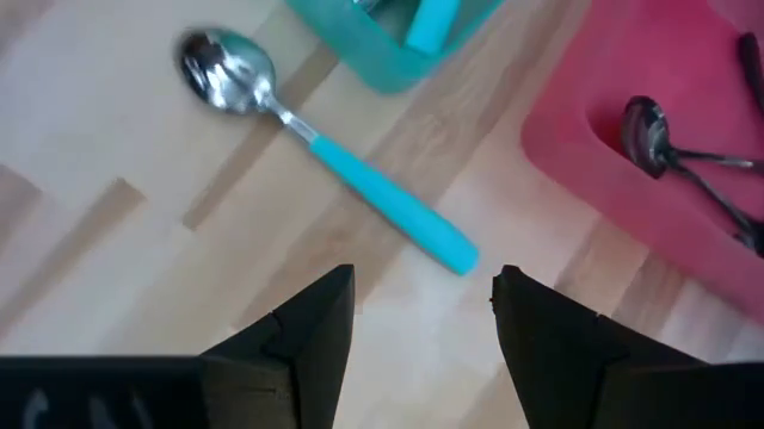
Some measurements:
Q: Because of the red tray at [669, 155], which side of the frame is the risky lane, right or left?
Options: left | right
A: right
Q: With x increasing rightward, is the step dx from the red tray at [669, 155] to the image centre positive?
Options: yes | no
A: no
